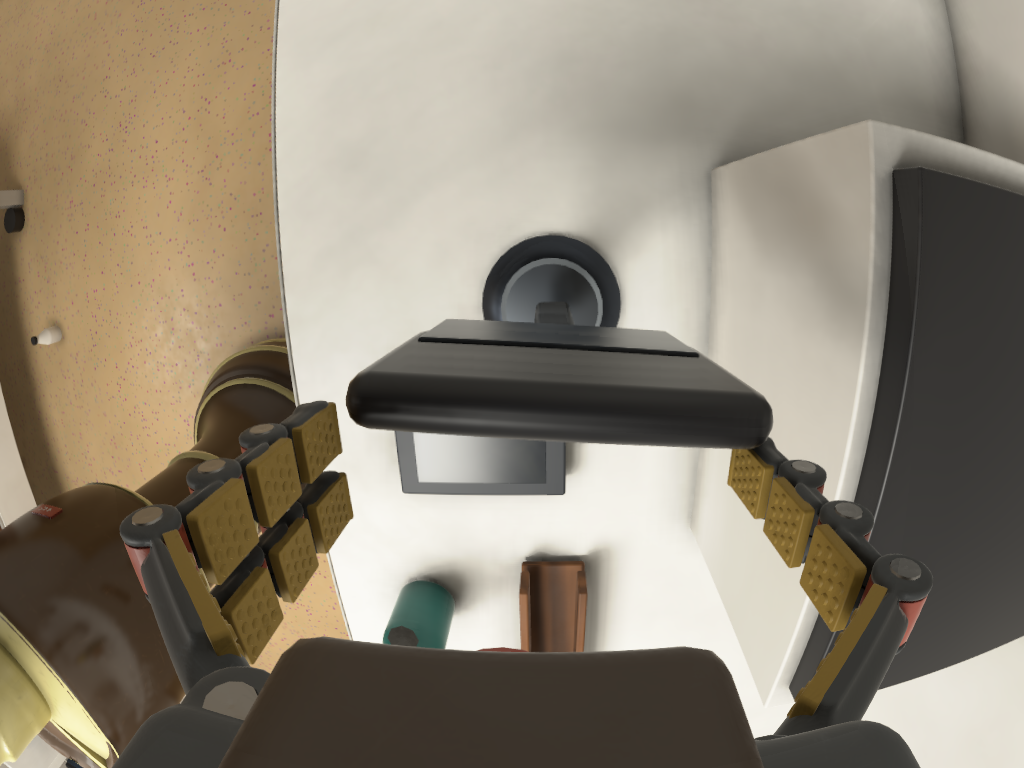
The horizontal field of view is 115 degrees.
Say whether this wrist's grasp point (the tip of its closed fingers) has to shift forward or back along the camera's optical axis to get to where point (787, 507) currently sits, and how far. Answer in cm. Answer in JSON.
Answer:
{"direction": "back", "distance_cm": 4.8}

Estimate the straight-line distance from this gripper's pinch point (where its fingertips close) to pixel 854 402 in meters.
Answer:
0.142

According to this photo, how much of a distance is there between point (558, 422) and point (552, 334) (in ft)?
0.263

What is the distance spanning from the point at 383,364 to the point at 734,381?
111mm

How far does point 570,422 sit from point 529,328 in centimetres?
9.5

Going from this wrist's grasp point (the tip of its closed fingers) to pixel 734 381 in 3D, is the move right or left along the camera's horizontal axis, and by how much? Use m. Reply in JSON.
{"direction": "right", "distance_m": 0.063}

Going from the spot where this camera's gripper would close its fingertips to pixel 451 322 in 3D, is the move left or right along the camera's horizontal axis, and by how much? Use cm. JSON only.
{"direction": "left", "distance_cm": 3.6}

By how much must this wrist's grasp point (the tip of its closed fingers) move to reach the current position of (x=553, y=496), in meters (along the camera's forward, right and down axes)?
(0.284, 0.029, 0.075)

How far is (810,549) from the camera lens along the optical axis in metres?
0.105

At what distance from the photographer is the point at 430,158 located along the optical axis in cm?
37.3

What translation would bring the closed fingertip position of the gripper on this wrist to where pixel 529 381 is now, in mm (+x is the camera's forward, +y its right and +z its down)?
(-23, -3, -27)

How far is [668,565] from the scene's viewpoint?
0.467 m

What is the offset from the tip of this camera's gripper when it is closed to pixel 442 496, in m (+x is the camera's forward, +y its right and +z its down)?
(0.291, -0.072, 0.077)

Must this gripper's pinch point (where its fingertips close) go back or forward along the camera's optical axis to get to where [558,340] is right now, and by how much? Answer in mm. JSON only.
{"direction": "forward", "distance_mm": 32}

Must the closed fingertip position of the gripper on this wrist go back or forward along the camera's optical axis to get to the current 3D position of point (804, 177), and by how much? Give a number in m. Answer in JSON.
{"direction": "forward", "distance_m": 0.048}

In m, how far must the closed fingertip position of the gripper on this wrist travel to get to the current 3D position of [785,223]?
0.198

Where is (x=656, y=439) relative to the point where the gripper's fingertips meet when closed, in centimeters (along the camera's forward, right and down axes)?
(-2.7, 3.3, -1.0)

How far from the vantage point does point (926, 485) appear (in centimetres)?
17.3

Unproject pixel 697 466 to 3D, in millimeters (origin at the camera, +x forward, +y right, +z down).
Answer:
(434, 166, 74)

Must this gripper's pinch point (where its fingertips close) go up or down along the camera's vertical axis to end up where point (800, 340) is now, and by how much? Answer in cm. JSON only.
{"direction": "up", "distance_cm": 4.9}
